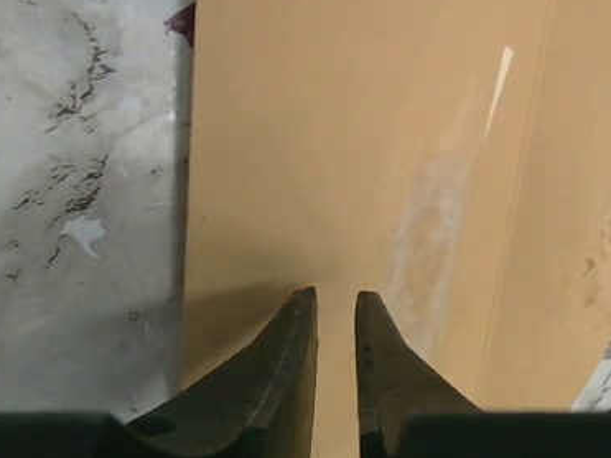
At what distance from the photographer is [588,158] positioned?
8.22 inches

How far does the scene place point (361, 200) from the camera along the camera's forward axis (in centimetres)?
16.6

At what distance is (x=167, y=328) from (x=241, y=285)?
1.9 cm

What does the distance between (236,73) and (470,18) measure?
0.228 feet

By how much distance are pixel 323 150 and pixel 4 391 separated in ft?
0.279

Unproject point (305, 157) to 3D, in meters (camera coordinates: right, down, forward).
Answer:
(0.000, -0.017, 0.153)

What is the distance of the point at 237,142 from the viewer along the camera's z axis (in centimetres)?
14.3

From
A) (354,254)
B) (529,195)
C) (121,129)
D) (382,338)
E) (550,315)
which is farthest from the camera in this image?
(550,315)

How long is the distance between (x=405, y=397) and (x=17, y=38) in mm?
90

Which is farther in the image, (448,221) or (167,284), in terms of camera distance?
(448,221)

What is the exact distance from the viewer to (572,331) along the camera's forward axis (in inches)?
9.01

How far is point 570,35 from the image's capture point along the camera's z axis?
0.190 metres

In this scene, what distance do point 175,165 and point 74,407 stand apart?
0.057 meters

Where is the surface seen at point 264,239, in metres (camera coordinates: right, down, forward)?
(-0.009, 0.002, 0.155)

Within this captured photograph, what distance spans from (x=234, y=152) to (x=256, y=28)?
27 millimetres

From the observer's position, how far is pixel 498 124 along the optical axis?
0.185 meters

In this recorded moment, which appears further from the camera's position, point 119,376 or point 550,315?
point 550,315

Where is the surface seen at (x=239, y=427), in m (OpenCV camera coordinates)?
(-0.007, 0.022, 0.074)

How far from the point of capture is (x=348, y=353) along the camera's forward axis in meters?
0.181

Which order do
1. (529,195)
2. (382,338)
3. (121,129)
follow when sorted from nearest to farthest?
(382,338) → (121,129) → (529,195)

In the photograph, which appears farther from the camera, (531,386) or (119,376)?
(531,386)

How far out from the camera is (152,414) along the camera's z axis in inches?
3.17

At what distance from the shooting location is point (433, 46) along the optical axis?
16.4 centimetres
